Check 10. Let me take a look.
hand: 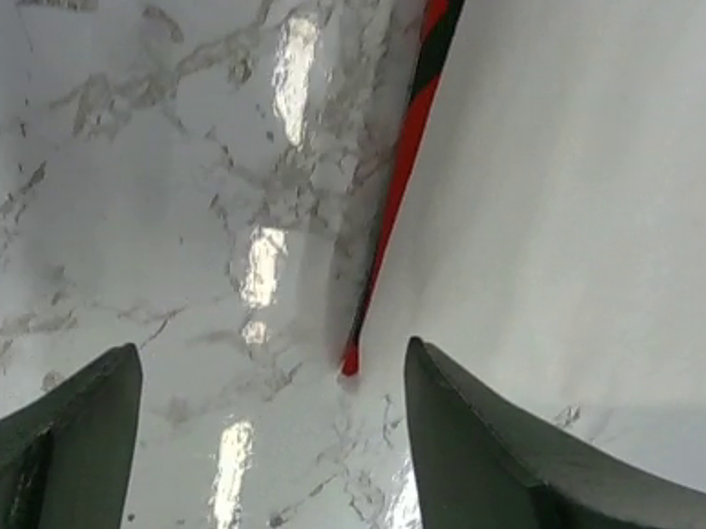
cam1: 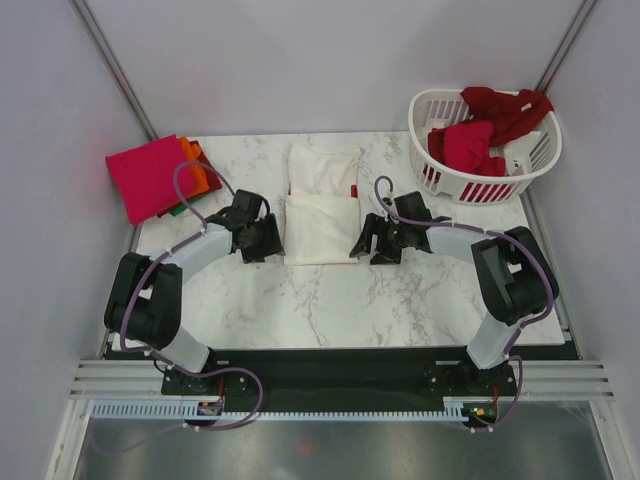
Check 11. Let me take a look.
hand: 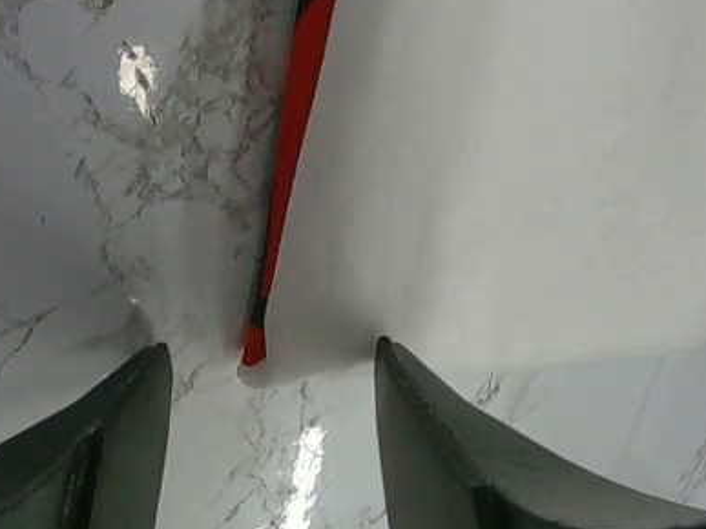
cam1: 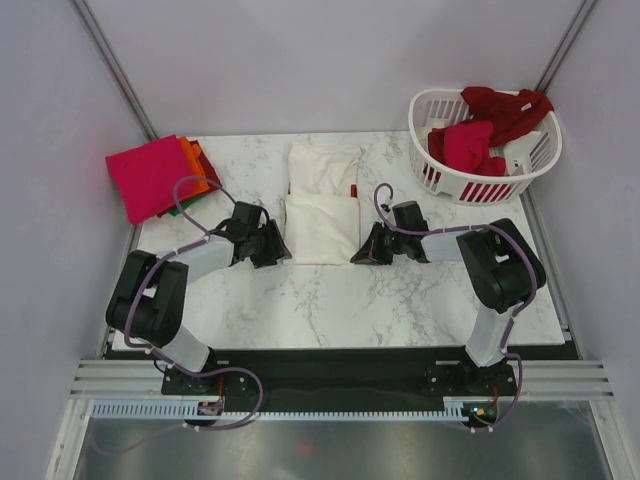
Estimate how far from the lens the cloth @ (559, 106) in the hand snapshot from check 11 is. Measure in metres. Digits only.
0.16

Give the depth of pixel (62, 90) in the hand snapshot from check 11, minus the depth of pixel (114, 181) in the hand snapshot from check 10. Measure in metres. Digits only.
-0.03

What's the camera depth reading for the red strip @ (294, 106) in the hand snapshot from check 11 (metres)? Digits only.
0.14

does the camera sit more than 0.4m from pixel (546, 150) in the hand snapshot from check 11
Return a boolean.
False

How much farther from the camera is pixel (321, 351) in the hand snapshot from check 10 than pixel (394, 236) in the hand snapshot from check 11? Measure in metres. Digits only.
0.04

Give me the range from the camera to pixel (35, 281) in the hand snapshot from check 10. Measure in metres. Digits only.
0.15

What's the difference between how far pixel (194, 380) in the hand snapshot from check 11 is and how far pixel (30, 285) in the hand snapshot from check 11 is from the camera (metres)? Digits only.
0.03

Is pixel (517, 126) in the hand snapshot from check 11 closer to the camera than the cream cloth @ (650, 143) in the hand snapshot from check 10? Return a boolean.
True

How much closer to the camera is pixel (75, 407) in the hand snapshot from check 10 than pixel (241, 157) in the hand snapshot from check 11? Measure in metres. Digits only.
0.04

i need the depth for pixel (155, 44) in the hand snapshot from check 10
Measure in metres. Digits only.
0.14

